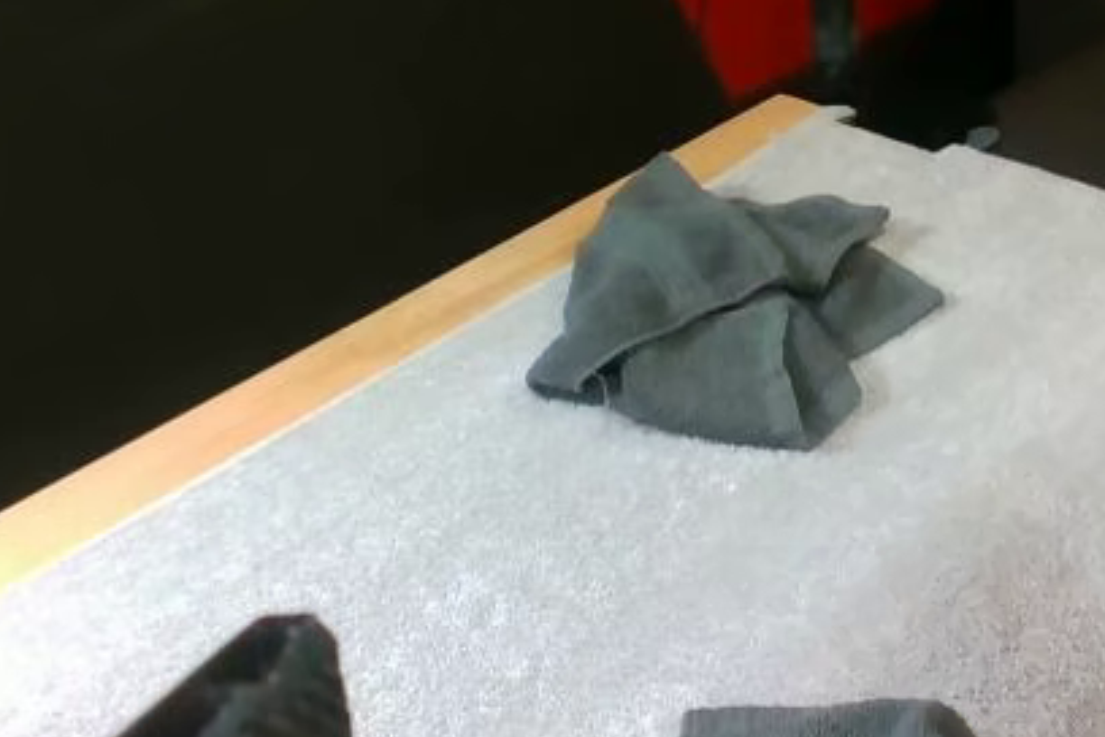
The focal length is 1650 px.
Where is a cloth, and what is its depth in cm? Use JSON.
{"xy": [716, 312], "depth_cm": 74.3}
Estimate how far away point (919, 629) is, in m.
0.592
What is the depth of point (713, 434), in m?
0.694
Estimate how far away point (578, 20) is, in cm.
150.7
